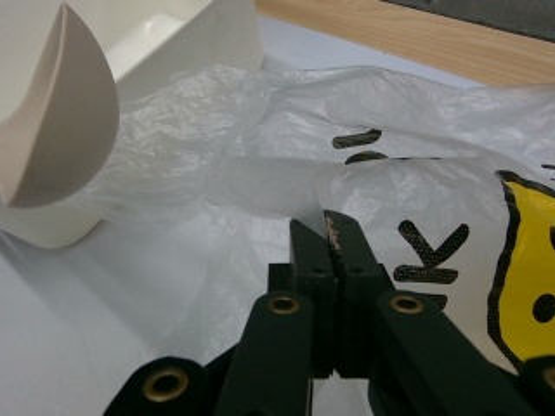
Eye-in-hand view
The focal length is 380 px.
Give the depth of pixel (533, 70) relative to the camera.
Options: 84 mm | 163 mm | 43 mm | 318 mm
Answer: 318 mm
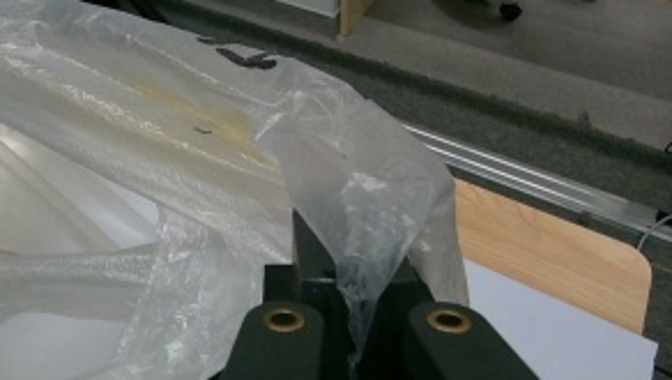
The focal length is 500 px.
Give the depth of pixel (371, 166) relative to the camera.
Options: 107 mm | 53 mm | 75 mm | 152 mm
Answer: 107 mm
